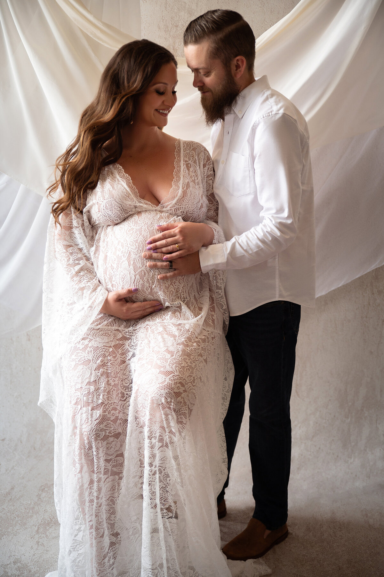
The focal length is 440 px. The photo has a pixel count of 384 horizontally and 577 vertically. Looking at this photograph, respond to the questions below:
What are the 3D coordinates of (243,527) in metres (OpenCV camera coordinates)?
(0.22, 1.04, 1.92)

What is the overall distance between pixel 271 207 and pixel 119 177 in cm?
56

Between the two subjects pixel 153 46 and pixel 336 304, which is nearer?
pixel 153 46

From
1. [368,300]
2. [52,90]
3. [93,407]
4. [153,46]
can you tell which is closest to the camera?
[93,407]

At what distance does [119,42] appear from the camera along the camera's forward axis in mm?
1932

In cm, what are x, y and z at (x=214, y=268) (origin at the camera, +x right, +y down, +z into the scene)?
(8, -7, 152)

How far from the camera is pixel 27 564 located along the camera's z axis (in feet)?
5.65

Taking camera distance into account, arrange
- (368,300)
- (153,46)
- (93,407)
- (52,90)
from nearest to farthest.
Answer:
(93,407), (153,46), (52,90), (368,300)

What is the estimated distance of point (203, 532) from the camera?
1.32 m

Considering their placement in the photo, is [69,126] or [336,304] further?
[336,304]

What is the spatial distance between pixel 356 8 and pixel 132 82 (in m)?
0.96

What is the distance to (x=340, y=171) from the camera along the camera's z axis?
2.01 meters

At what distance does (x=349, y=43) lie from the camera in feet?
5.90

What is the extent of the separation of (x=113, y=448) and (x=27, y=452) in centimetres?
124

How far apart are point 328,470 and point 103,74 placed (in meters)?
2.09

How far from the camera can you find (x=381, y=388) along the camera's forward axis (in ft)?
7.55

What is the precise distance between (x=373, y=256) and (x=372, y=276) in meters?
0.20

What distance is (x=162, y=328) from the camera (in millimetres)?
1496

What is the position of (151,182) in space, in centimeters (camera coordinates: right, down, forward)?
(-15, -39, 165)

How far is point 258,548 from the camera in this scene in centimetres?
173

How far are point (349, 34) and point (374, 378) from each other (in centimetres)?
161

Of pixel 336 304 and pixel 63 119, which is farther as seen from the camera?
pixel 336 304

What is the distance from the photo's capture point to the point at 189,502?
1.30 metres
